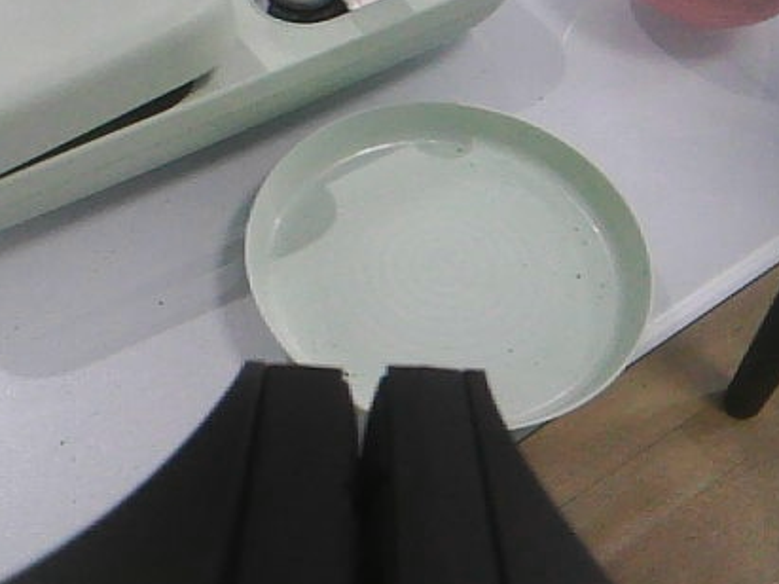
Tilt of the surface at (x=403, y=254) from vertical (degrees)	90°
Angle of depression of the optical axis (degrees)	56°
